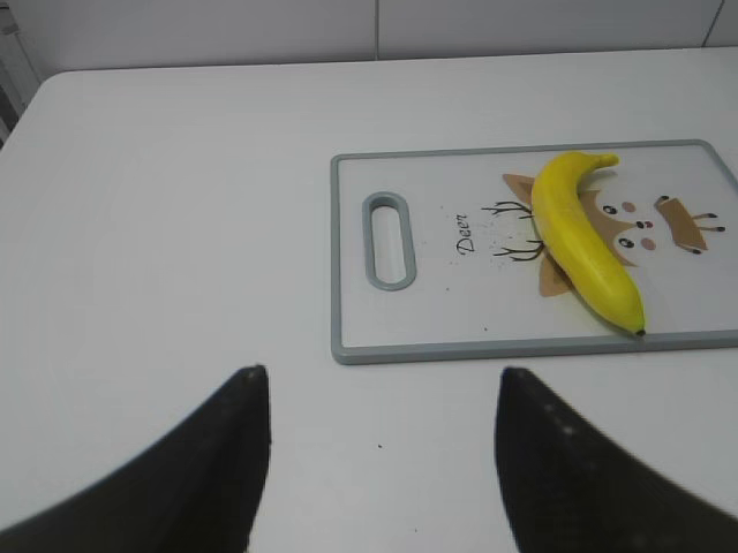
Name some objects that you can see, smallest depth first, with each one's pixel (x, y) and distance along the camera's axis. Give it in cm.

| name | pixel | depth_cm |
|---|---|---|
| yellow banana | [562, 224] | 43.6 |
| white cutting board | [670, 209] | 49.4 |

